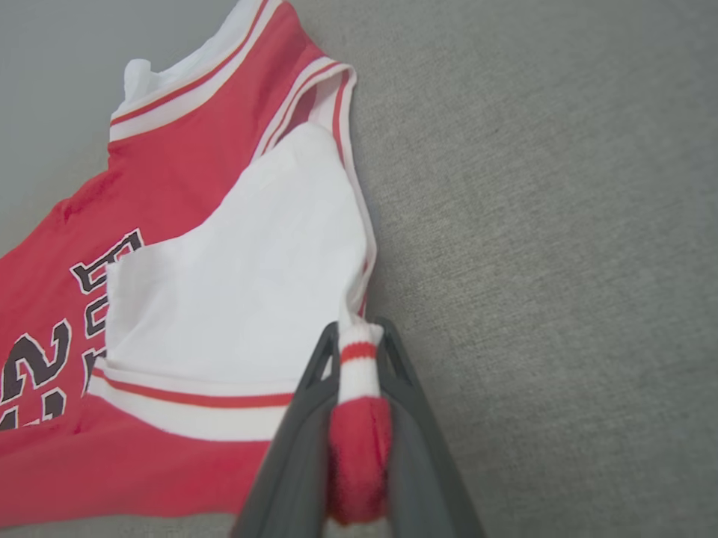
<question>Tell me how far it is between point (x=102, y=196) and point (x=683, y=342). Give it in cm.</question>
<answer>I get 30.1 cm.</answer>
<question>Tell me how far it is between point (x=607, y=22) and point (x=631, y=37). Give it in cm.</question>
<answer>I get 1.1 cm.</answer>
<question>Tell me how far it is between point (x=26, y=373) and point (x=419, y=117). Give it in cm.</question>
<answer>I get 26.5 cm.</answer>
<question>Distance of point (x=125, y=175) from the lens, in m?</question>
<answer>The depth is 0.235 m.</answer>
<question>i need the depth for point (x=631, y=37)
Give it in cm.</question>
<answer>Estimated at 11.5 cm.</answer>
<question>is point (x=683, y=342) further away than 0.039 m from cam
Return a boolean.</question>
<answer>True</answer>
